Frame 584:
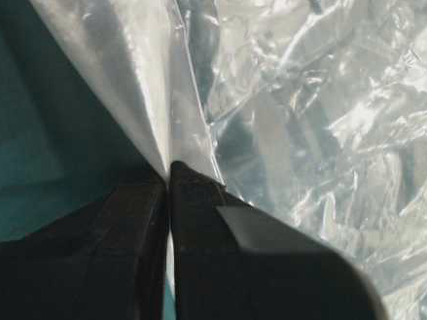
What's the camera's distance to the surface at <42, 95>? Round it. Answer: 6 inches
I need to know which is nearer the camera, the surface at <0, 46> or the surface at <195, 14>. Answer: The surface at <0, 46>
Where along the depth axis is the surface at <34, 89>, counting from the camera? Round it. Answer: 5 inches
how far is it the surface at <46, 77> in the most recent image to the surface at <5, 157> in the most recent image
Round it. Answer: 1 inch
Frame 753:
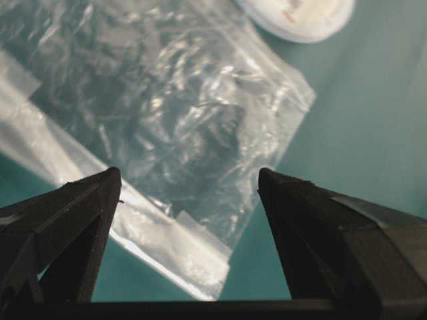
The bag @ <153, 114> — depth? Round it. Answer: 12 inches
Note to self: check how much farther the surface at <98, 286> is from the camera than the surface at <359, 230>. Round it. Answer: 7 inches
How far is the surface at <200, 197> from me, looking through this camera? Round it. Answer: 12 inches
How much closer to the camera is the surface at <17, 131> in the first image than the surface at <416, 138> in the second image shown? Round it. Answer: 13 inches
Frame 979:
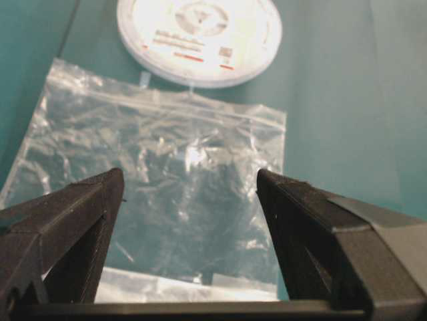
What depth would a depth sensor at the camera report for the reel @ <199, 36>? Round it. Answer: 17 inches
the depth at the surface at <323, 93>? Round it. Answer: 17 inches
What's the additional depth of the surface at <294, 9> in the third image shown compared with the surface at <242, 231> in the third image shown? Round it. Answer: 6 inches
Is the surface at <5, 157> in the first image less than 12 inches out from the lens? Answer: Yes
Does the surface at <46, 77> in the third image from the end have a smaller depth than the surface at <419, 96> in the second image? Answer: Yes
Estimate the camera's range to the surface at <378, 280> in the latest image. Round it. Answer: 3 inches
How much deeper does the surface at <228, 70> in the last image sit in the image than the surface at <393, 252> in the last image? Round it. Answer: 13 inches
